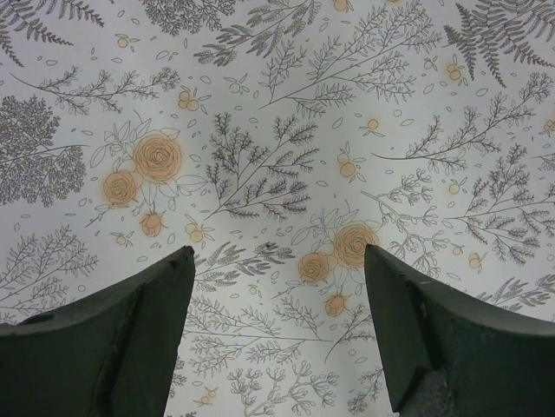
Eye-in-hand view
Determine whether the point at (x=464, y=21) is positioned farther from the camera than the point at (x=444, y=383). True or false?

True.

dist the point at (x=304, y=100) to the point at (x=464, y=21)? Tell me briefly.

About 0.144 m apart.

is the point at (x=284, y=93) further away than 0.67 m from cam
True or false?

False.

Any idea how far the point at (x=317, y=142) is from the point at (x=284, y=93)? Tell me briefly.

I'd say 0.048 m.

